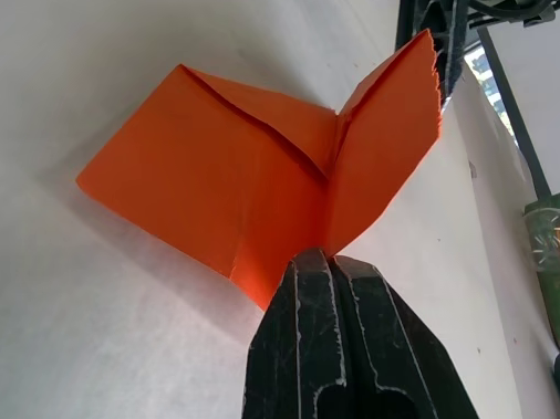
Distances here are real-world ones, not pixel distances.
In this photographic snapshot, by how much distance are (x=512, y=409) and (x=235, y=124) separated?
10.04 inches

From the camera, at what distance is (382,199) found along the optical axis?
102mm

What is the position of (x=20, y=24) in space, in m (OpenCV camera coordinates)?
(-0.060, -0.042, 0.101)

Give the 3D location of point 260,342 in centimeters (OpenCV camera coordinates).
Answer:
(-0.3, 2.1, 6.9)

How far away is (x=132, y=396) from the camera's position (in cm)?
8.6

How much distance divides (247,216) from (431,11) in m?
0.114

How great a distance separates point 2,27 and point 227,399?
0.326 ft

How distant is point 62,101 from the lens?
10.2 centimetres

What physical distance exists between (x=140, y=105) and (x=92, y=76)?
0.045 ft

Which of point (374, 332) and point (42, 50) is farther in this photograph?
point (42, 50)

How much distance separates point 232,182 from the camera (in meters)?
0.127

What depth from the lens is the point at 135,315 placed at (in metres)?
0.095

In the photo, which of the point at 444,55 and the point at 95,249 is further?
the point at 444,55

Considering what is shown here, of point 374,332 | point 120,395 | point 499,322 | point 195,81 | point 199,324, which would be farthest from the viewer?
point 499,322

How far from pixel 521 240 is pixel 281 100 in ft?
1.525

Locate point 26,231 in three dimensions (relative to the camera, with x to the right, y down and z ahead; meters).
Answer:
(-0.048, 0.004, 0.083)

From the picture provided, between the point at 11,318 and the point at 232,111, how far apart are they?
8.8cm

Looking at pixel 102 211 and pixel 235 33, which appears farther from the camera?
pixel 235 33

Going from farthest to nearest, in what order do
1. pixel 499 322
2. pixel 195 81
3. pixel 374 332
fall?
pixel 499 322 → pixel 195 81 → pixel 374 332

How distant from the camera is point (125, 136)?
4.40 inches

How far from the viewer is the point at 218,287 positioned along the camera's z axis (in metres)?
0.110

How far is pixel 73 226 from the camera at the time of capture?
0.301 ft

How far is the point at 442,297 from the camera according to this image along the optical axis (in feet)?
0.783
